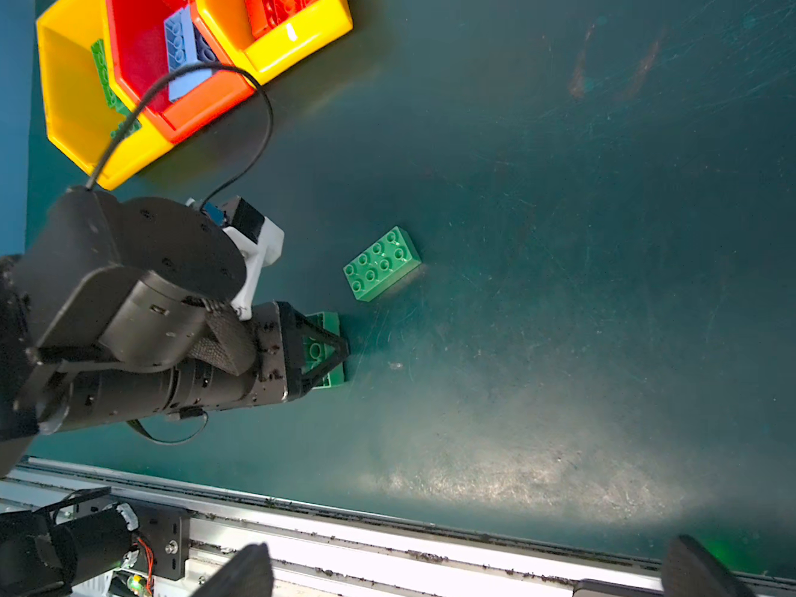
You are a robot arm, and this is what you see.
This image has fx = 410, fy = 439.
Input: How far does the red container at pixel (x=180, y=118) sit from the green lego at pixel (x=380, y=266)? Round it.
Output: 29 centimetres
